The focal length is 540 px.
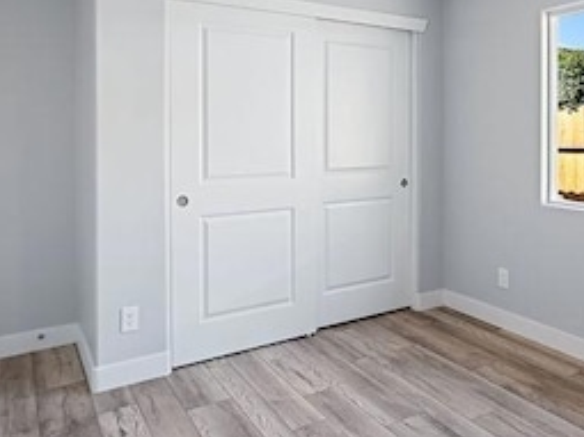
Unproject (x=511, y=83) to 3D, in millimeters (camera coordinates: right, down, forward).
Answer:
(1486, -920, 3385)

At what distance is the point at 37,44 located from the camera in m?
3.36

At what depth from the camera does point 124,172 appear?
2923 millimetres

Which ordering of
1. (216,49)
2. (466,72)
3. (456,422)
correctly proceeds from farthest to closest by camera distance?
(466,72), (216,49), (456,422)

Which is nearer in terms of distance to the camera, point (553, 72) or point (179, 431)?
point (179, 431)

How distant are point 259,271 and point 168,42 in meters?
1.48

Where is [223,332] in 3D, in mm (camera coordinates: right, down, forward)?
(-386, 654, 3381)

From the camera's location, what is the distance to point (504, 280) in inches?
142

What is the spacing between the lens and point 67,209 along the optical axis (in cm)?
359

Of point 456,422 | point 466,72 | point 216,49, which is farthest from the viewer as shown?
point 466,72

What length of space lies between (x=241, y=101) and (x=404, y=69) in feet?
4.37

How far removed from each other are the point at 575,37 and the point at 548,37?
0.54 feet

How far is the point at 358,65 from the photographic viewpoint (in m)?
3.62

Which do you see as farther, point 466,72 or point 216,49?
point 466,72

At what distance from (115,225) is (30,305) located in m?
1.03

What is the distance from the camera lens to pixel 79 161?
3.43 m

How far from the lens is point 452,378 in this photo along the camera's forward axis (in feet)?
9.74

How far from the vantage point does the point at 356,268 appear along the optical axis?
3847 millimetres

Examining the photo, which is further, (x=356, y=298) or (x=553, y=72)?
(x=356, y=298)

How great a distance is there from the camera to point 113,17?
278 cm

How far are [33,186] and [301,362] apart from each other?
196cm

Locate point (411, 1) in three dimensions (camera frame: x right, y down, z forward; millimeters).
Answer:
(888, -1616, 3709)

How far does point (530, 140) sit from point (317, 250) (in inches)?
62.1
